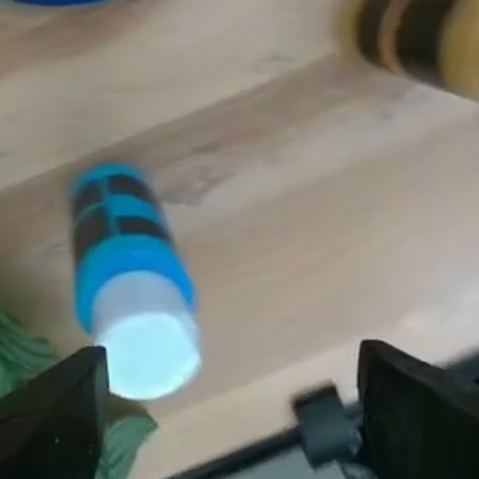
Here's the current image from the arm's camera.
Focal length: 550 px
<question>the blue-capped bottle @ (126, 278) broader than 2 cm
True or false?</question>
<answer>true</answer>
